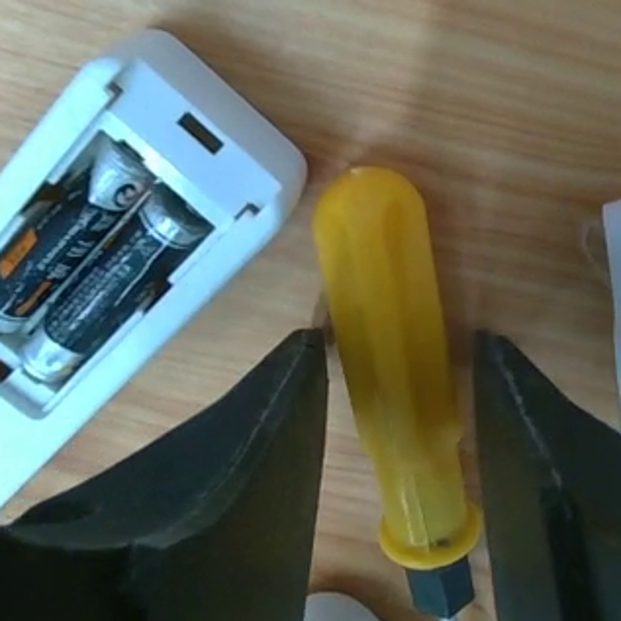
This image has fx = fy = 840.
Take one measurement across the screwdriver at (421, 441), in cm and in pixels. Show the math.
Real size ≈ 1.7 cm
Edge pixels: (366, 452), (463, 434)
Size in pixels = √((463 − 366)² + (452 − 434)²) = 99 px
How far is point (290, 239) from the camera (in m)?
0.144
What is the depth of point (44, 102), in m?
0.138
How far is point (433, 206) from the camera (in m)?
0.139
